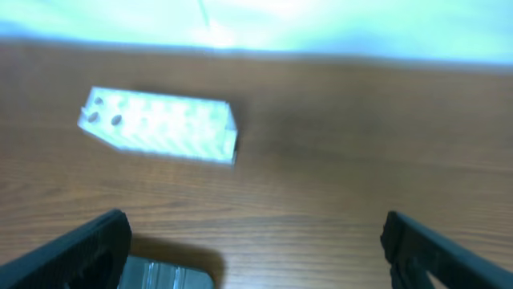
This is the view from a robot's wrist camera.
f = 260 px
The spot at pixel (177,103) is 9 centimeters above the tabletop.
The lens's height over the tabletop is 37 centimeters.
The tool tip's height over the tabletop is 26 centimeters.
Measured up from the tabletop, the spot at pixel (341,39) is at 4 centimeters.
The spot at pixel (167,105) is 9 centimeters above the tabletop.
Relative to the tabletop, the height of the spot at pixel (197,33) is 4 centimeters.
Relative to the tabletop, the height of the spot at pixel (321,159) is 0 centimeters.
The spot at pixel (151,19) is 6 centimeters above the tabletop.
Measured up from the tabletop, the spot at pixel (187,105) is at 9 centimeters.
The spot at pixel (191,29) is 4 centimeters above the tabletop.
